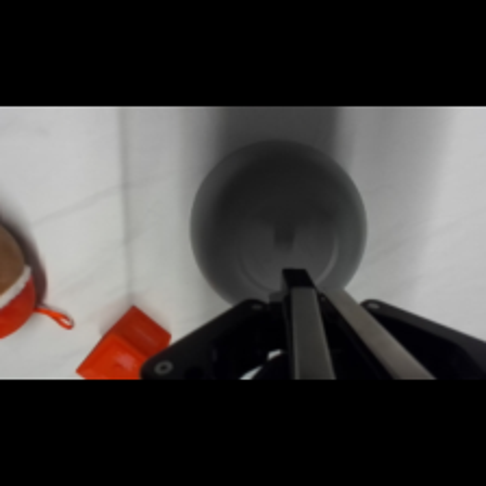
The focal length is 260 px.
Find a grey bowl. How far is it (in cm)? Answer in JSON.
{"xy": [270, 209], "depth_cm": 20.9}
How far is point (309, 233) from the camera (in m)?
0.214
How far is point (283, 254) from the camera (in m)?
0.214
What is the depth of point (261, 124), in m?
0.250
